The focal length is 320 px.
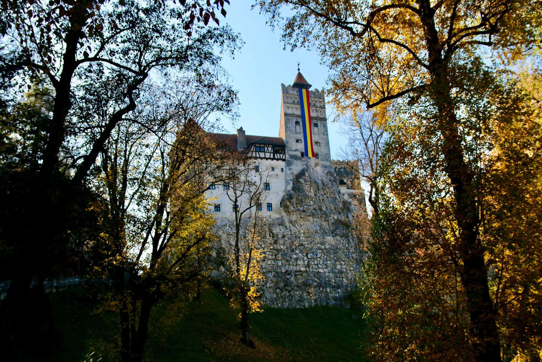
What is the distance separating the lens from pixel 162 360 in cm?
1466

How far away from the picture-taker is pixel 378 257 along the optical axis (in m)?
8.38

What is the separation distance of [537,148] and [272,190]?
122 feet

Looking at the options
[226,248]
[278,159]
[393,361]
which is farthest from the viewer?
[278,159]

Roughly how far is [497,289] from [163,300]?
12559mm

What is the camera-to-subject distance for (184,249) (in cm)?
1326

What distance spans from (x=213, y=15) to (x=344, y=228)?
137ft

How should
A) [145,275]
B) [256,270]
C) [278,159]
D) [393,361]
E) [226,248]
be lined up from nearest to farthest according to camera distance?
[393,361] < [145,275] < [256,270] < [226,248] < [278,159]

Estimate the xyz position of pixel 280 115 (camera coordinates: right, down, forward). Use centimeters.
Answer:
(163, -1080, 5231)

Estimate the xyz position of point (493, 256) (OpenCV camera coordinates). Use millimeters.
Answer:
(4616, 1563, 6590)

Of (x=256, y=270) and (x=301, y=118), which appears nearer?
(x=256, y=270)

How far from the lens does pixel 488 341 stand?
629 centimetres

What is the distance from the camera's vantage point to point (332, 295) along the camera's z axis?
3719cm

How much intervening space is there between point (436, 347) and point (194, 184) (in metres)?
13.0

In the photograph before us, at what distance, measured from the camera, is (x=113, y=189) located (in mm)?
11281

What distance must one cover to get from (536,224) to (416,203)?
2.24 meters

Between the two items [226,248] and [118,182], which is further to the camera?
[226,248]

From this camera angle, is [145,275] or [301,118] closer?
[145,275]

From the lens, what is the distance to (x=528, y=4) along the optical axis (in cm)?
789

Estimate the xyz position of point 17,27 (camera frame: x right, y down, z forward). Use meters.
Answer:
(-4.88, -2.95, 6.11)

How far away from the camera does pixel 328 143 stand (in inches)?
2003

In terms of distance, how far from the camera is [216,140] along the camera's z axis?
57.7 feet

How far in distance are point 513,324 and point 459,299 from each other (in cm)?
101
